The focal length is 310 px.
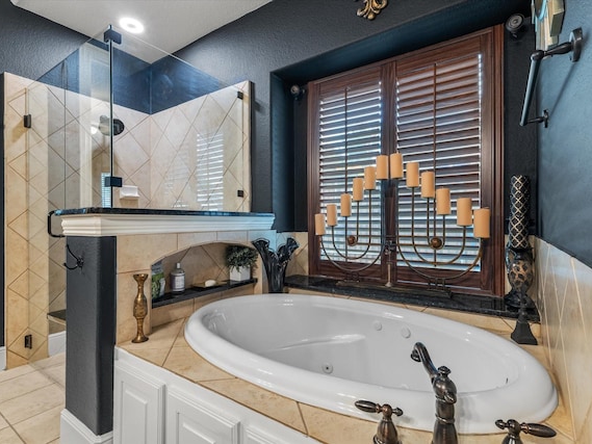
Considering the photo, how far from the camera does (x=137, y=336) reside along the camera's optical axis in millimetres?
1420

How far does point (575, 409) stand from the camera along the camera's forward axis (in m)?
0.73

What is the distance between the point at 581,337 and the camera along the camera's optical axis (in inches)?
25.6

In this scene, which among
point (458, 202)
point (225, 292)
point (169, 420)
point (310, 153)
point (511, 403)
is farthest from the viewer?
point (310, 153)

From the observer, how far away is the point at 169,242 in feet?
5.28

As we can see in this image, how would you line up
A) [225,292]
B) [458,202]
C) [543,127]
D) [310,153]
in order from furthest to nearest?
[310,153] > [225,292] > [458,202] > [543,127]

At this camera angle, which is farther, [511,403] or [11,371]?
[11,371]

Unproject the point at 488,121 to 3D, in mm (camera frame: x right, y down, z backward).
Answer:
(1050, -552, -1760)

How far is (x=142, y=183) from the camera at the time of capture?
2717 mm

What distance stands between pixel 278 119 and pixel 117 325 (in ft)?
5.56

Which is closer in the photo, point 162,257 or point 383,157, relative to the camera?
point 162,257

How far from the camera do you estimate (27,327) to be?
2245mm

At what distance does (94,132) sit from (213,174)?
2.79 ft

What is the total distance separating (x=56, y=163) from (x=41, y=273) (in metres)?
0.82

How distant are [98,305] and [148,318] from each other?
0.25 m

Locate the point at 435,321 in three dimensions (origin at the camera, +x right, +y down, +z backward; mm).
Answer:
(647, 465, -1488)

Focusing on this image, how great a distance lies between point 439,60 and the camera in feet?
6.29

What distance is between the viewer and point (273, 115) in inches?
89.8

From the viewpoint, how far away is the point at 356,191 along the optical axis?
2.04 meters

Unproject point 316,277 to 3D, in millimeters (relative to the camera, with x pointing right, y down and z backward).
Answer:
(153, 413, -2361)

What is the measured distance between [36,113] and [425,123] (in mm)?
2711

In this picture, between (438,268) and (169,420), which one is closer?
(169,420)

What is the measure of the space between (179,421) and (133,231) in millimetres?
833
